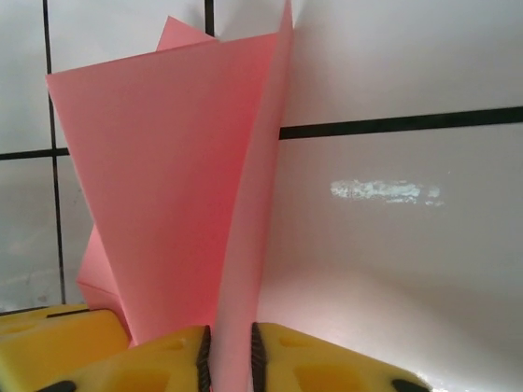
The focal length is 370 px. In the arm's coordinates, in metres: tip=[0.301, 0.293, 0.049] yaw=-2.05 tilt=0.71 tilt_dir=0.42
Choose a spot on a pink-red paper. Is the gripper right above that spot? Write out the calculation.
Pink-red paper: pixel (171, 128)
Where the gripper would land: (292, 304)
Error right in the image ~ -0.028 m
Error up in the image ~ 0.058 m
Image right, in the arm's axes = (cos(yaw), sin(yaw)) = (cos(-2.05), sin(-2.05)) = (-0.461, -0.887)
Image up, in the arm's axes = (-sin(yaw), cos(yaw)) = (0.887, -0.461)
Move = error right * image right + error up * image up = -0.028 * (-0.461, -0.887) + 0.058 * (0.887, -0.461) = (0.064, -0.002) m
New position = tip + move = (0.301, 0.293) + (0.064, -0.002) = (0.365, 0.291) m
Distance to move = sqrt(0.064**2 + (-0.002)**2) = 0.064 m
Lined up (within 0.02 m)? 0.064 >= 0.02, so no
